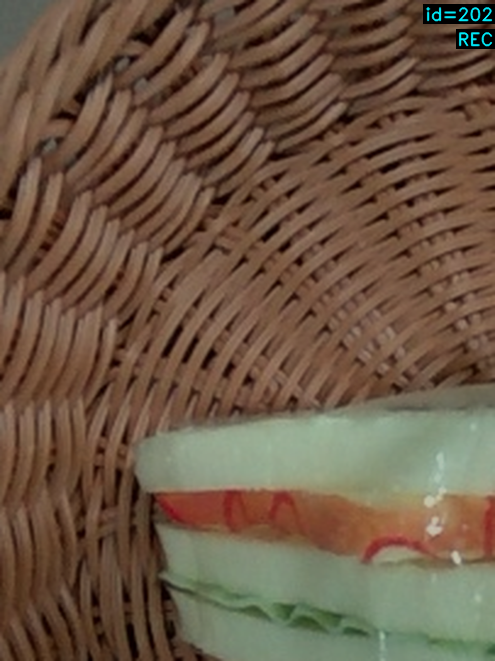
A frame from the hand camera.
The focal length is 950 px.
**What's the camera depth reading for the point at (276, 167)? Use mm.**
221

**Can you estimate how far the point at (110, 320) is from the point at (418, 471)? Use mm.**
90

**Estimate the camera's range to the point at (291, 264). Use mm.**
218

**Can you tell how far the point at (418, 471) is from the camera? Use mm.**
145

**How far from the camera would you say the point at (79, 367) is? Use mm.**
205

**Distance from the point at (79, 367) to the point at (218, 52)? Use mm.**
69

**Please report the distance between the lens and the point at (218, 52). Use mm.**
195

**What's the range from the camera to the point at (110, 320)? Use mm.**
211

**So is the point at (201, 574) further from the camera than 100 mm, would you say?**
yes

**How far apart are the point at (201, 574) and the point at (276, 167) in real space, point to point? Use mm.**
93

